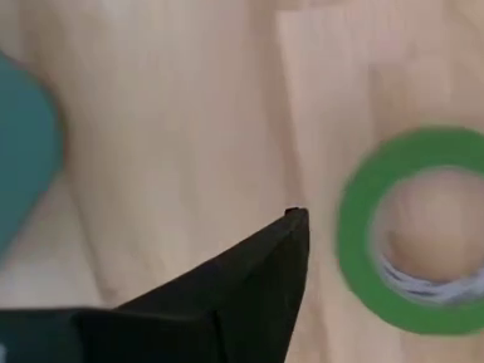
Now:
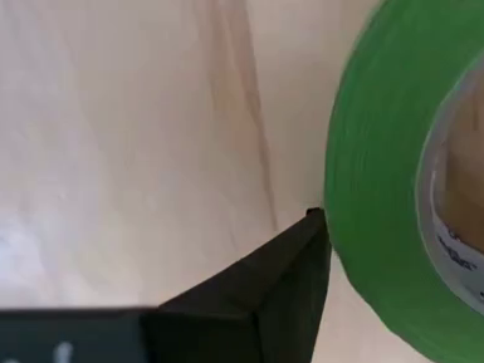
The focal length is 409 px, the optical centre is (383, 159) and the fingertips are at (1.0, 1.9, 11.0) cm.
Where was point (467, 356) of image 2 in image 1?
[404, 321]
